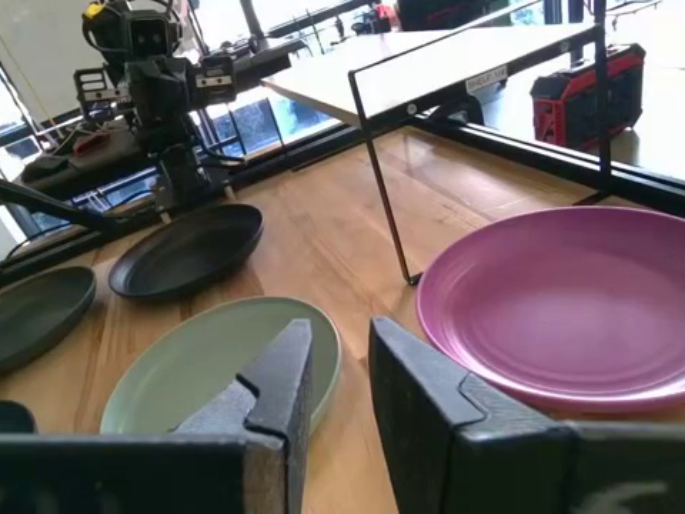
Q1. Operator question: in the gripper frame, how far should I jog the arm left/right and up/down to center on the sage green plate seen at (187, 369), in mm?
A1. 102 mm to the left and 169 mm down

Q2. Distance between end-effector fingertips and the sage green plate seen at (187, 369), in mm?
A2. 308 mm

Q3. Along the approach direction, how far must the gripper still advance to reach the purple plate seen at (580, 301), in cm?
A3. 19.1 cm

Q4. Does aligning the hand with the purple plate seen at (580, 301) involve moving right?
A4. Yes

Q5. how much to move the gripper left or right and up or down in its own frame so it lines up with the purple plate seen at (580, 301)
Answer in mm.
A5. 185 mm to the right and 84 mm down

